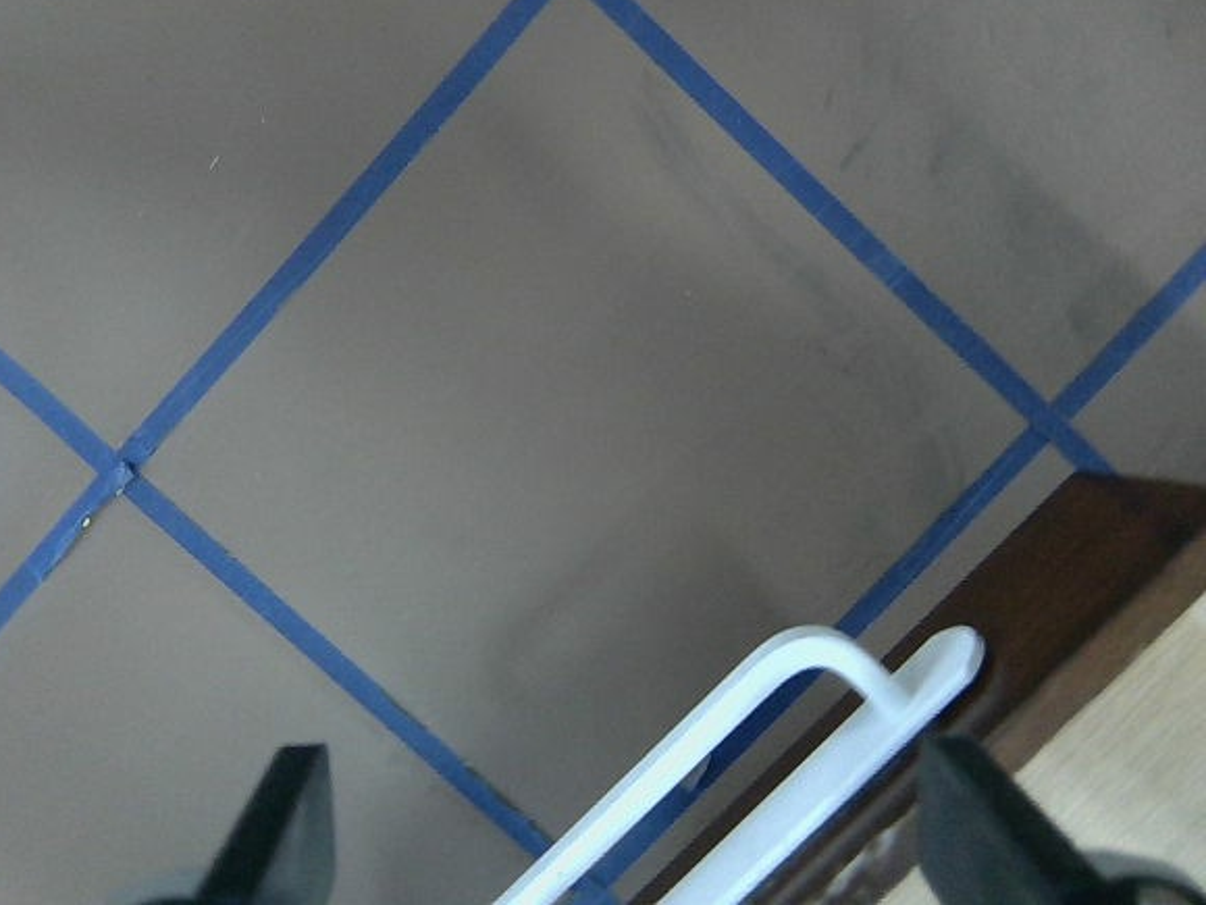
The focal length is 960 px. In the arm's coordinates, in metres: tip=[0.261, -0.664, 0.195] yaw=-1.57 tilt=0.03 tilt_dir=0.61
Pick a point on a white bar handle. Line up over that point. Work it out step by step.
White bar handle: at (907, 697)
Going straight down, the gripper lands at: (590, 529)
Gap right in the image ≈ 0.072 m
Gap up in the image ≈ -0.015 m
Image right, in the arm's axes = (cos(yaw), sin(yaw)) = (cos(-1.57), sin(-1.57)) = (0.001, -1.000)
Image up, in the arm's axes = (-sin(yaw), cos(yaw)) = (1.000, 0.001)
Move = gap right * image right + gap up * image up = 0.072 * (0.001, -1.000) + (-0.015) * (1.000, 0.001) = (-0.015, -0.072) m
Target = tip + move = (0.261, -0.664) + (-0.015, -0.072) = (0.246, -0.736) m
Distance to move = sqrt((-0.015)^2 + (-0.072)^2) = 0.074 m
Already lined up (within 0.02 m)? 0.074 >= 0.02, so no
